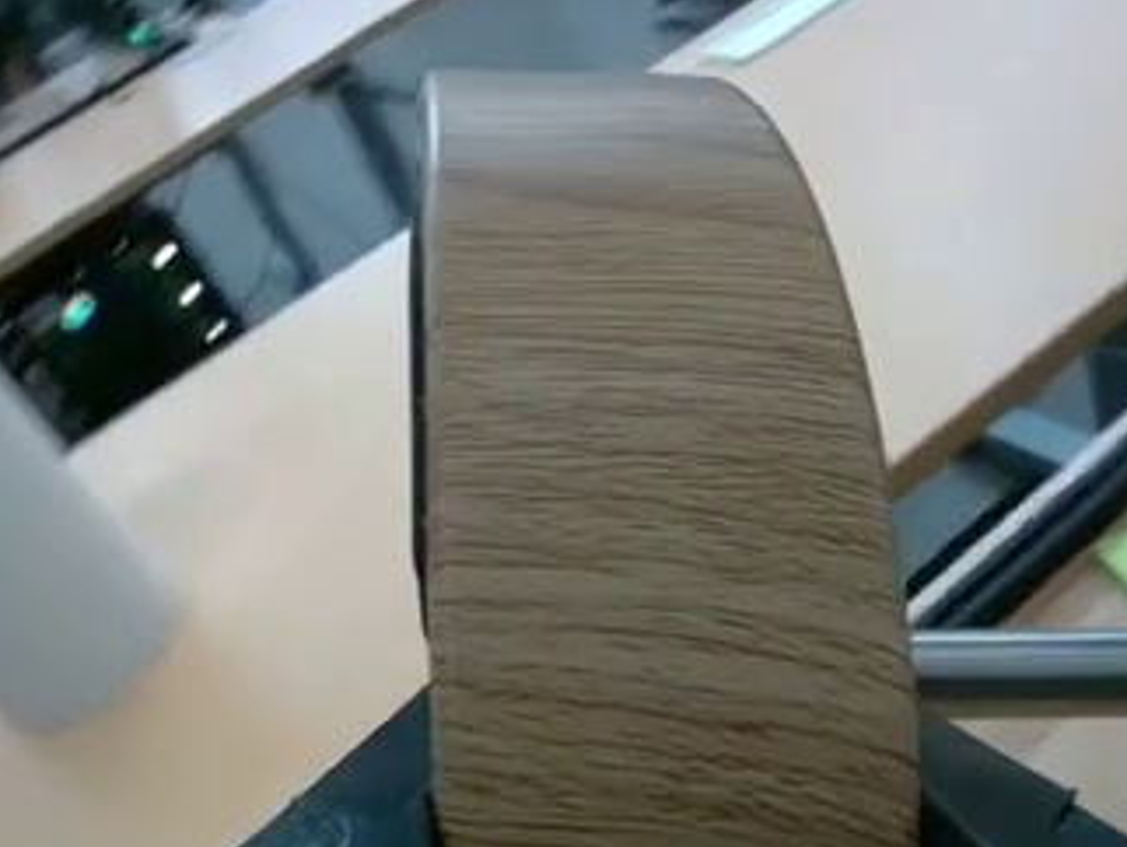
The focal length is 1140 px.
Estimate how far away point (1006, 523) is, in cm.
51.8
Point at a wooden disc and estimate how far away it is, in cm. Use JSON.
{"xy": [677, 789], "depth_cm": 7.4}
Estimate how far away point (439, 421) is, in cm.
8.2
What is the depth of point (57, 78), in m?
2.465
